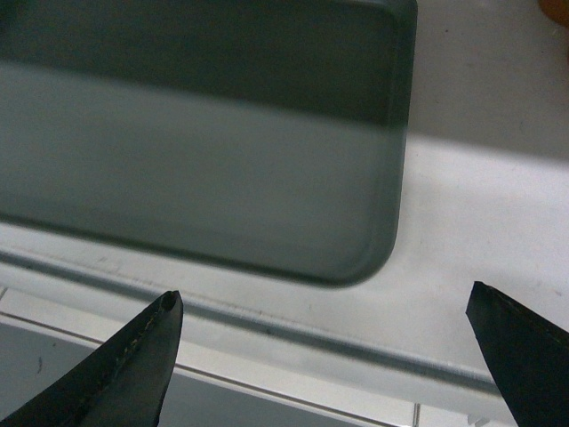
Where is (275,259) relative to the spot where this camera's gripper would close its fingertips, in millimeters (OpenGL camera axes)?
(-18, 3, -81)

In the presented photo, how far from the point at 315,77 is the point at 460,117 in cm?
9.7

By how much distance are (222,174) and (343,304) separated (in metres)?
0.10

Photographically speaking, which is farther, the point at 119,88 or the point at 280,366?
the point at 119,88

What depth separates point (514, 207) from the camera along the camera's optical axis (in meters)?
0.20

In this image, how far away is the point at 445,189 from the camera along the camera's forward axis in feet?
0.66

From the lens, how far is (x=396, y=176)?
201 millimetres

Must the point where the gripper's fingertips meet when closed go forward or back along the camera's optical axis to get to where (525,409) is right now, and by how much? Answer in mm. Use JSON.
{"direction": "back", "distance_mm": 20}

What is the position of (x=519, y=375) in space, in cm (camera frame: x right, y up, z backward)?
(5.2, -3.6, -8.2)

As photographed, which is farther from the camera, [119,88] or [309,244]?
[119,88]

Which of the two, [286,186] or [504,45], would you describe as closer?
[286,186]

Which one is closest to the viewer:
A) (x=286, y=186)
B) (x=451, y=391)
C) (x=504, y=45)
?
(x=451, y=391)

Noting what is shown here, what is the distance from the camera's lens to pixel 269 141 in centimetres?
21.8

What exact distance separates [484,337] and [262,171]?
145mm

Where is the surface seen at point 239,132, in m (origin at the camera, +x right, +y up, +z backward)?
(-0.033, 0.054, -0.222)

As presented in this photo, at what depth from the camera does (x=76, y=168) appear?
8.44 inches

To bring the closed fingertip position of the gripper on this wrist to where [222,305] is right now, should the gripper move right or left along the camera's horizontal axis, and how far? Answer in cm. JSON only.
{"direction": "left", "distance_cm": 4.3}

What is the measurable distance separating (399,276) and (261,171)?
0.10 metres

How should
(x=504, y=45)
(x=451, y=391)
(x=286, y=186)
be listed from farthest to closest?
(x=504, y=45) > (x=286, y=186) > (x=451, y=391)

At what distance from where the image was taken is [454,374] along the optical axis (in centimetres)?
16.2

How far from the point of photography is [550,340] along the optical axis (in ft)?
0.26

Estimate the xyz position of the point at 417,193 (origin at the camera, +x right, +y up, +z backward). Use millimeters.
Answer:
(70, 15, -200)

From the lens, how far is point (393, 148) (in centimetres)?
21.1

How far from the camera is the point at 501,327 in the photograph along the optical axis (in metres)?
0.09

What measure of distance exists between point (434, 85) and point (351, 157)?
8.4 centimetres

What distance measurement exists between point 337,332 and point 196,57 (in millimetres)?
210

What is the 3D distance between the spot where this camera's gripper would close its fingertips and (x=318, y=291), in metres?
0.08
